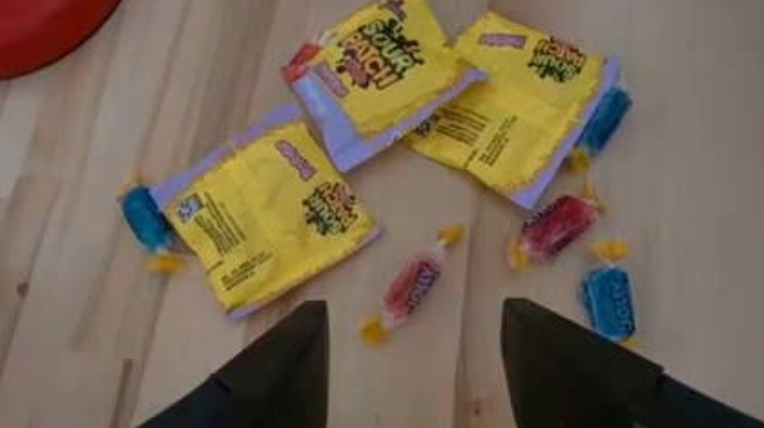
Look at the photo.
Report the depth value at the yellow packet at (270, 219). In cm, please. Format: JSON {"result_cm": 26.2}
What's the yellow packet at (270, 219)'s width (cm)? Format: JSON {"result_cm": 7.1}
